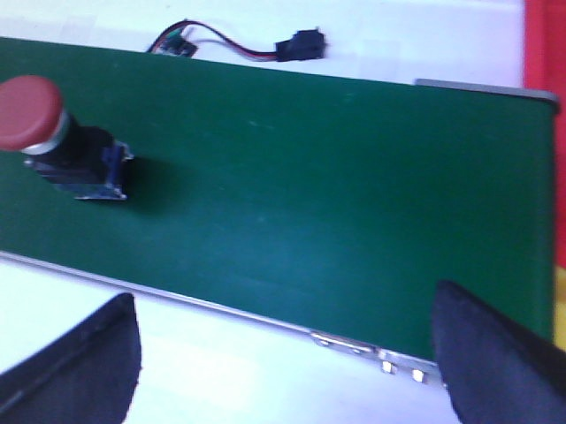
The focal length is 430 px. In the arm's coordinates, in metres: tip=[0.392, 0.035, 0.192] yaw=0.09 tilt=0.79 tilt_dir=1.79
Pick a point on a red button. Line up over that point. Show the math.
Red button: at (30, 99)
Spot straight below the gripper: (329, 365)
Gap right in the picture ≈ -0.113 m
Gap up in the picture ≈ 0.102 m
Picture right, in the arm's axes = (cos(yaw), sin(yaw)) = (cos(0.09), sin(0.09)) = (0.996, 0.090)
Picture up, in the arm's axes = (-sin(yaw), cos(yaw)) = (-0.090, 0.996)
Move = gap right × picture right + gap up × picture up = -0.113 × (0.996, 0.090) + 0.102 × (-0.090, 0.996) = (-0.122, 0.091) m
Target = tip + move = (0.392, 0.035) + (-0.122, 0.091) = (0.270, 0.126) m
Distance to move = √((-0.122)² + 0.091²) = 0.152 m
Lined up before moving (within 0.02 m)? 0.152 ≥ 0.02, so no
